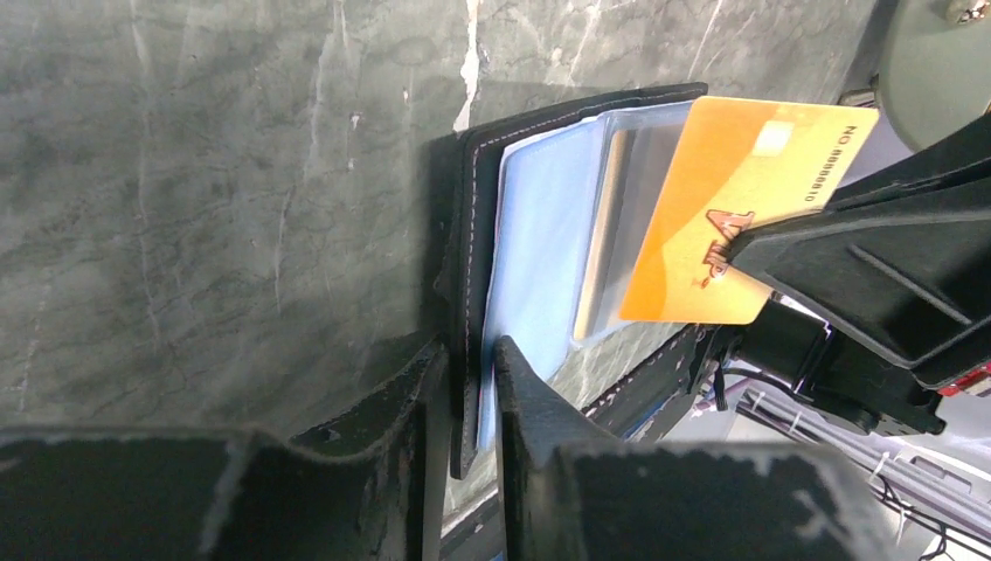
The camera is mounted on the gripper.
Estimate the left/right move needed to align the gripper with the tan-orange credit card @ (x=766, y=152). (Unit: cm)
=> right 8.4 centimeters
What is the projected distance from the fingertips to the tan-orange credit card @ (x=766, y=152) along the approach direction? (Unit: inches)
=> around 1.6 inches
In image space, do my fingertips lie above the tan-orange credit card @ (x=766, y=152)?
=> no
